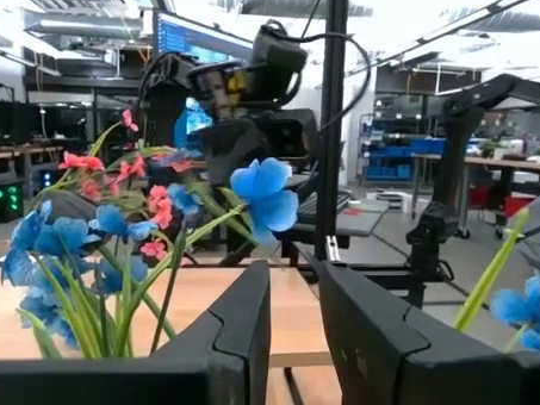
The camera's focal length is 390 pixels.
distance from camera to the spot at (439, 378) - 0.05 meters.
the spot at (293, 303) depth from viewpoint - 0.38 meters.
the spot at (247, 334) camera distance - 0.07 meters.
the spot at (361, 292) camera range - 0.08 meters.
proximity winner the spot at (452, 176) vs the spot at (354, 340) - The spot at (354, 340).
